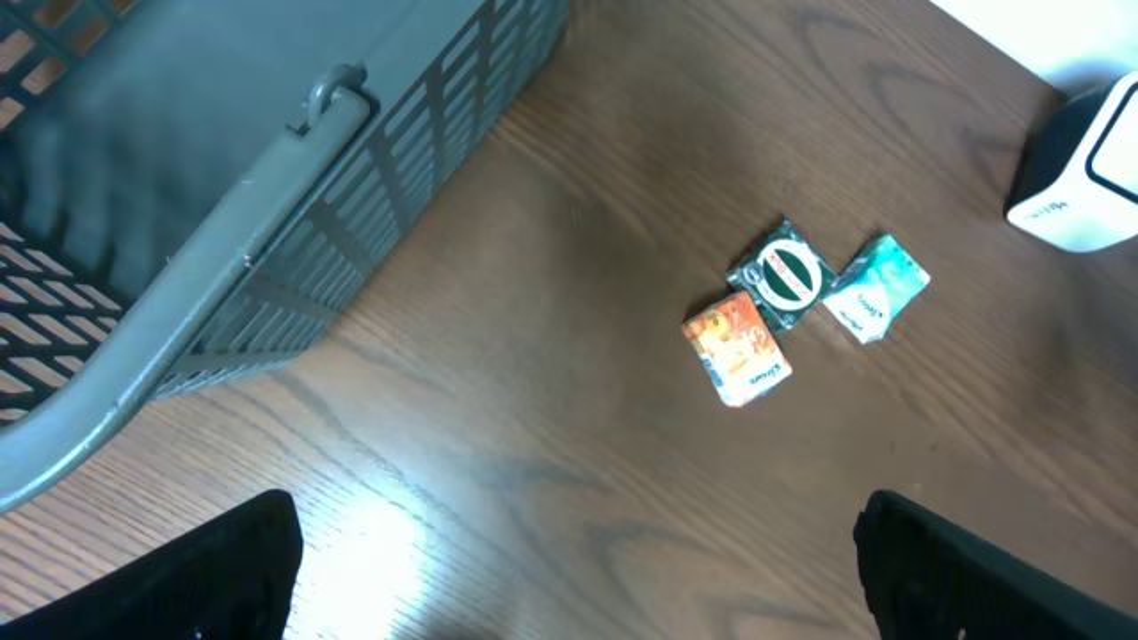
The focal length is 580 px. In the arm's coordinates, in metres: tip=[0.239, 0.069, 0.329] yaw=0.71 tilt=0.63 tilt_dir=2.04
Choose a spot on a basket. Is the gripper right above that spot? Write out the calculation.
Basket: at (155, 194)
Going straight down, the gripper lands at: (492, 433)
Error right in the image ≈ -0.244 m
Error up in the image ≈ 0.165 m
Image right, in the arm's axes = (cos(yaw), sin(yaw)) = (cos(0.71), sin(0.71)) = (0.758, 0.652)
Image up, in the arm's axes = (-sin(yaw), cos(yaw)) = (-0.652, 0.758)
Move = error right × image right + error up × image up = -0.244 × (0.758, 0.652) + 0.165 × (-0.652, 0.758) = (-0.293, -0.034) m
Target = tip + move = (0.239, 0.069) + (-0.293, -0.034) = (-0.054, 0.035) m
Length of the move = √((-0.293)² + (-0.034)²) = 0.295 m
Lined up (within 0.02 m)? 0.295 ≥ 0.02, so no
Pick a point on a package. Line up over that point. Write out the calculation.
Package: at (729, 336)
Going straight down, the gripper lands at: (492, 433)
Error right in the image ≈ 0.170 m
Error up in the image ≈ 0.072 m
Image right, in the arm's axes = (cos(yaw), sin(yaw)) = (cos(0.71), sin(0.71)) = (0.758, 0.652)
Image up, in the arm's axes = (-sin(yaw), cos(yaw)) = (-0.652, 0.758)
Move = error right × image right + error up × image up = 0.170 × (0.758, 0.652) + 0.072 × (-0.652, 0.758) = (0.082, 0.165) m
Target = tip + move = (0.239, 0.069) + (0.082, 0.165) = (0.321, 0.234) m
Length of the move = √(0.082² + 0.165²) = 0.184 m
Lined up before moving (within 0.02 m)? 0.184 ≥ 0.02, so no
